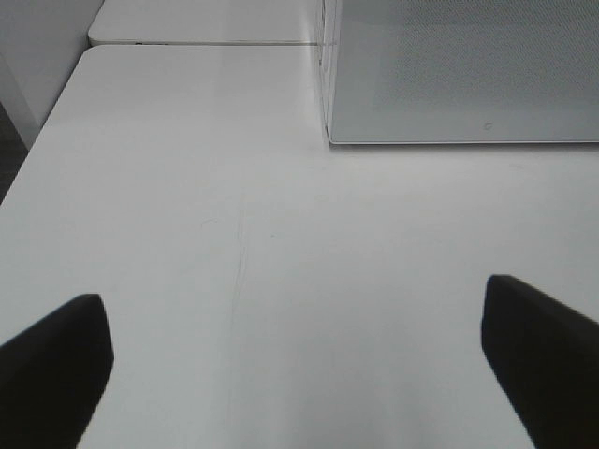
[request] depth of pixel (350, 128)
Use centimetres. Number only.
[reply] 51.7
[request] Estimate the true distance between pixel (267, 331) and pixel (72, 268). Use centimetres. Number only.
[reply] 19.5
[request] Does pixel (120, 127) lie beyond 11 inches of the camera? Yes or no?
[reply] Yes.
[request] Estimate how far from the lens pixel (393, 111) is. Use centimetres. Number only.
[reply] 50.1
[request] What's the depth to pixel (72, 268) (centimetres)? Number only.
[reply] 43.5
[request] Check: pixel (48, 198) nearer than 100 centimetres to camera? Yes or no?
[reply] Yes.
